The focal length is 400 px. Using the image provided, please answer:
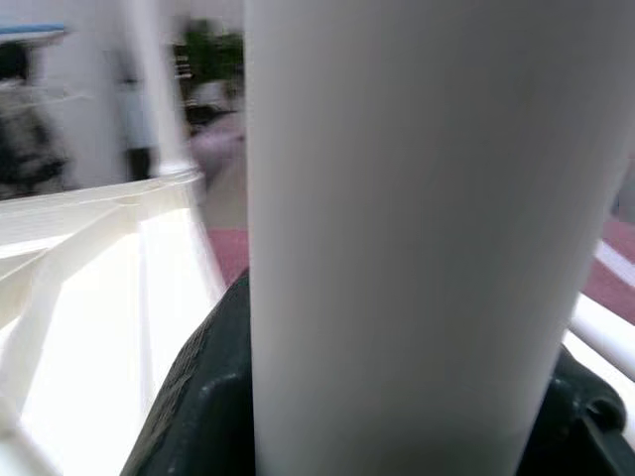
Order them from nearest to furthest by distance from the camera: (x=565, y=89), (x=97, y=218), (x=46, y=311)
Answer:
(x=565, y=89) → (x=46, y=311) → (x=97, y=218)

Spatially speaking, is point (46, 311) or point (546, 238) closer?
point (546, 238)

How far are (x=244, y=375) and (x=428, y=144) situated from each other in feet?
0.133

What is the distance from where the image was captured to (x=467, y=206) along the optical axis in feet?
0.148

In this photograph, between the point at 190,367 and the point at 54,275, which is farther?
the point at 54,275

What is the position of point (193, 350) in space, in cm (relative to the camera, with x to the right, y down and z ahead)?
(-1.9, 1.9, 6.2)

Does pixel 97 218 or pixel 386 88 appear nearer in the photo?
pixel 386 88

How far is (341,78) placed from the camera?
0.044 metres

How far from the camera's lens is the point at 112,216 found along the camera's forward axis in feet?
1.160

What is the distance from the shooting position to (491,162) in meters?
0.043

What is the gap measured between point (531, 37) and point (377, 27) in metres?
0.015

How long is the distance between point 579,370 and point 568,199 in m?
0.033

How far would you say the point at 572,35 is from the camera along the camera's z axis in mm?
39

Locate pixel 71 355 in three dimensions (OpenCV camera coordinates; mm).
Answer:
(-128, 65, 207)

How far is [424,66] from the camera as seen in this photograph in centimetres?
4.1

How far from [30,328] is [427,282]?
0.251 metres

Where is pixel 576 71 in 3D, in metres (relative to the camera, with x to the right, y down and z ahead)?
(0.027, -0.017, 0.041)

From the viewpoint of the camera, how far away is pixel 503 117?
0.137 ft

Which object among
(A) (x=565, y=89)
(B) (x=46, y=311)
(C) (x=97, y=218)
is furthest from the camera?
(C) (x=97, y=218)

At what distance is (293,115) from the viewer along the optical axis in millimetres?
47

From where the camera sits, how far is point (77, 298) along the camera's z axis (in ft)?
0.820

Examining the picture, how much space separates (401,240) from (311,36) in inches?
0.99

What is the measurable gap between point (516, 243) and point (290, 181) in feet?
0.093
